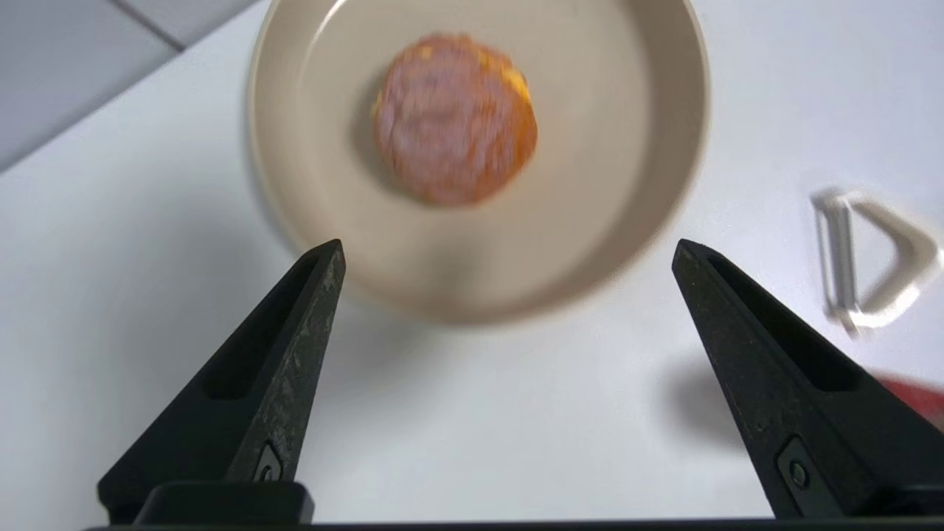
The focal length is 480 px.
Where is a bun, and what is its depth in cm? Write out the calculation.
Location: (453, 119)
Edges: (432, 35), (472, 204)
Size in pixels = sqrt((472 - 432)^2 + (204 - 35)^2) = 174 px
True size ≈ 7.9 cm
Distance = focal length * true size / size in pixels = 480 * 7.9 / 174 = 21.8 cm
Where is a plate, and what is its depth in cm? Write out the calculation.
Location: (627, 192)
Edges: (255, 162), (696, 162)
Size in pixels = 696 - 255 = 441 px
True size ≈ 20.9 cm
Distance = focal length * true size / size in pixels = 480 * 20.9 / 441 = 22.7 cm
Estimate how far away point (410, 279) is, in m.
0.245
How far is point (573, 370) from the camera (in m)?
0.246
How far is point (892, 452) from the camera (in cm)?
6.3
